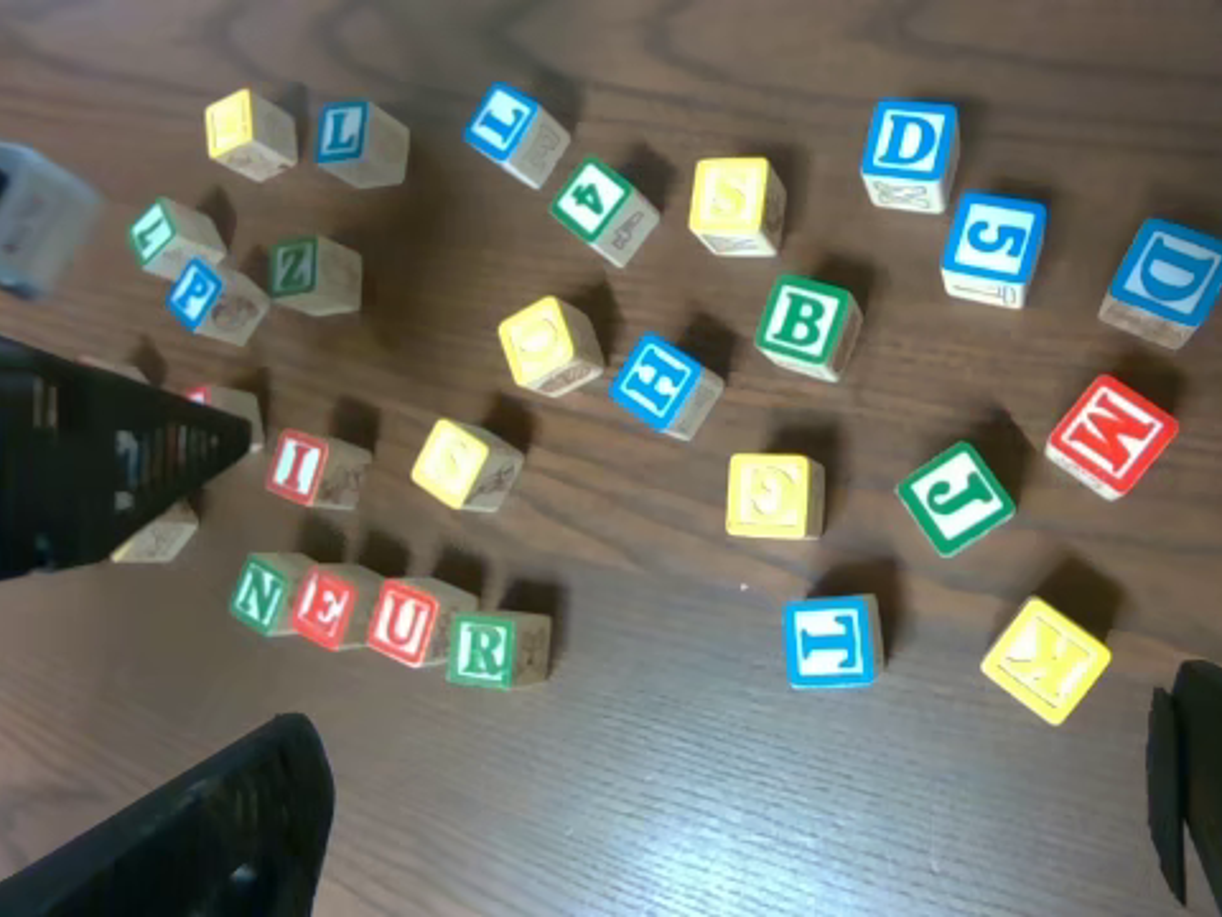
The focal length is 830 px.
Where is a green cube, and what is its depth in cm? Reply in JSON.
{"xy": [808, 334], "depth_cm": 30.7}
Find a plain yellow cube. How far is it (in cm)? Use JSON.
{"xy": [739, 199], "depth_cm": 32.4}
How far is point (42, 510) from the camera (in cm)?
25.3
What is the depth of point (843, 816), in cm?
31.0
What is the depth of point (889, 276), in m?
0.330
